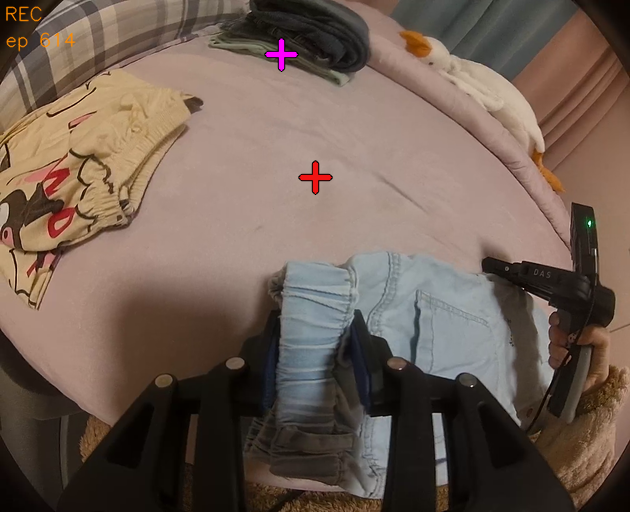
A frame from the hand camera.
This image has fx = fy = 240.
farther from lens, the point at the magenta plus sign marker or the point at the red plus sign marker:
point at the magenta plus sign marker
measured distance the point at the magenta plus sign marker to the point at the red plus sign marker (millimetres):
254
